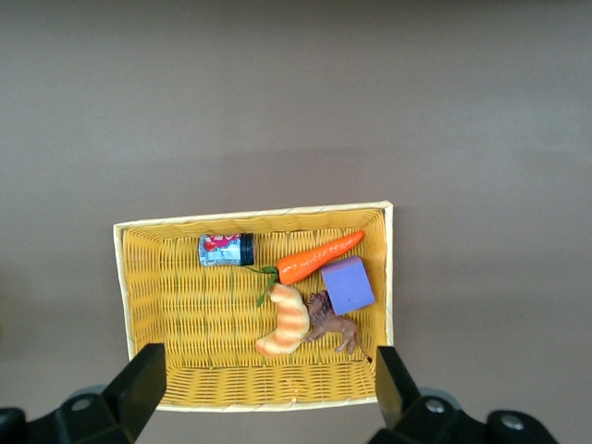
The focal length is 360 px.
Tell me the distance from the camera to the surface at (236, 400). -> About 20.7 inches
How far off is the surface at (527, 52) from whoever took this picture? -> About 20.7 inches
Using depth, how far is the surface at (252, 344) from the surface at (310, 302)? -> About 4.8 inches
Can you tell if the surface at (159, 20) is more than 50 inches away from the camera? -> No
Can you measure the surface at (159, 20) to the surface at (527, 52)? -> About 21.7 inches
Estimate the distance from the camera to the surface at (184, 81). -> About 21.3 inches
